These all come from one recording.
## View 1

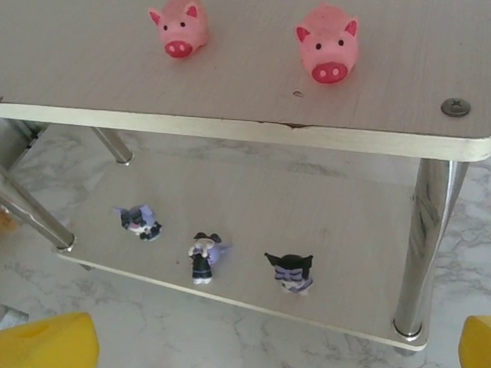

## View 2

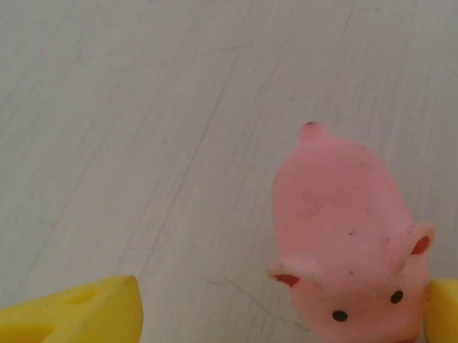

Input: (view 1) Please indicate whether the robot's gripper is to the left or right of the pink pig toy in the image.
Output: Left
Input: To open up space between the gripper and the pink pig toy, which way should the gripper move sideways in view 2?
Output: Left
